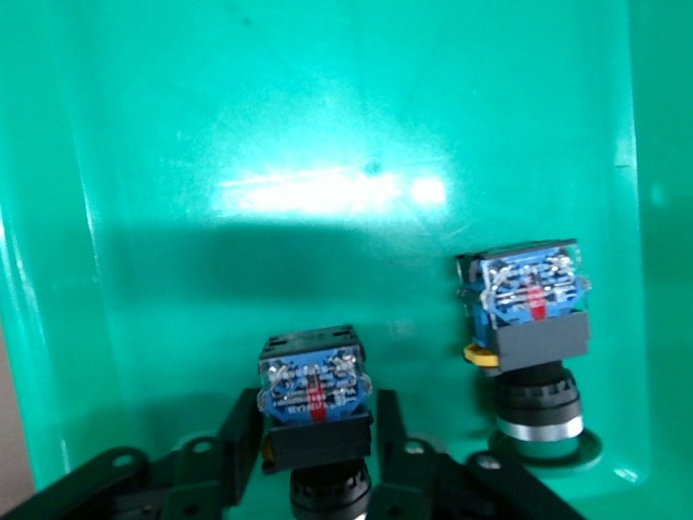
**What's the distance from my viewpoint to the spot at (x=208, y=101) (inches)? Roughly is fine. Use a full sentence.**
In this image, the depth of the spot at (x=208, y=101) is roughly 6 inches.

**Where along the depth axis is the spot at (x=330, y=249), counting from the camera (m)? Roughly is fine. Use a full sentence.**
The estimated depth of the spot at (x=330, y=249) from the camera is 0.16 meters.

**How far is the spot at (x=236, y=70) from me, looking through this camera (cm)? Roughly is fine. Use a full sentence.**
Relative to the camera, the spot at (x=236, y=70) sits at a depth of 15 centimeters.

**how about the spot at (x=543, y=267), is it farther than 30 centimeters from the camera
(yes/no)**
no

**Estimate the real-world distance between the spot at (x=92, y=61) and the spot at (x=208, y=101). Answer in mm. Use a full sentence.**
The straight-line distance between the spot at (x=92, y=61) and the spot at (x=208, y=101) is 42 millimeters.

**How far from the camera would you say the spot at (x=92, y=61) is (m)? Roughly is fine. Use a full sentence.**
Measured from the camera, the spot at (x=92, y=61) is 0.15 meters away.

